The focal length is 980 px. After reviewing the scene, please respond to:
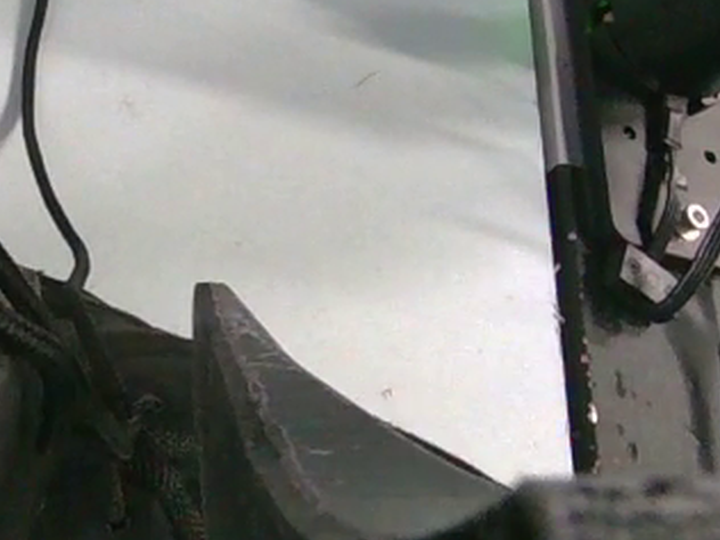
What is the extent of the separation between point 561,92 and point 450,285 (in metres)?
0.111

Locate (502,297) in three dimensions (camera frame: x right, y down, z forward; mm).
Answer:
(48, 9, 373)

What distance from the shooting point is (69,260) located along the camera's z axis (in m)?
0.293

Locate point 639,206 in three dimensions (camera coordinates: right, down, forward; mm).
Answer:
(103, -26, 408)

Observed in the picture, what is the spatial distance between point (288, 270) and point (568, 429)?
0.114 m

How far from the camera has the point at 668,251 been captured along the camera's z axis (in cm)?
40.7

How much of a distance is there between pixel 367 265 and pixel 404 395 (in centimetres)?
4.5

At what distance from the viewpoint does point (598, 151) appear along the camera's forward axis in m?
0.408

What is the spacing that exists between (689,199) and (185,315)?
0.709ft

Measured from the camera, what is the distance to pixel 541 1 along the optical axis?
441mm

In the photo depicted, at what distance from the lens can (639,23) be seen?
1.366 feet

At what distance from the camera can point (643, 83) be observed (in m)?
0.426

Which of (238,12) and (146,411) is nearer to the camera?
(146,411)

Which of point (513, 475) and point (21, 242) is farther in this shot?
point (513, 475)

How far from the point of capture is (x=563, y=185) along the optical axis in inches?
15.99

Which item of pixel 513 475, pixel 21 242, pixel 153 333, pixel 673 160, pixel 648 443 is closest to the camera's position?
pixel 153 333

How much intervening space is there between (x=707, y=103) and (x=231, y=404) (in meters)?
0.381

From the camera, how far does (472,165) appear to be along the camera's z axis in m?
0.389

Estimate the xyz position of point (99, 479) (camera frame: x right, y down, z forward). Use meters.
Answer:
(-0.047, 0.038, 0.174)

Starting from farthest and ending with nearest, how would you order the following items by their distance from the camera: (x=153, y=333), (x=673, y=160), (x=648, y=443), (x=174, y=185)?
(x=673, y=160) > (x=648, y=443) > (x=174, y=185) > (x=153, y=333)

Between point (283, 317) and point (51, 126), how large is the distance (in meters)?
0.098

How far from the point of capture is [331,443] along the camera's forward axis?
89mm
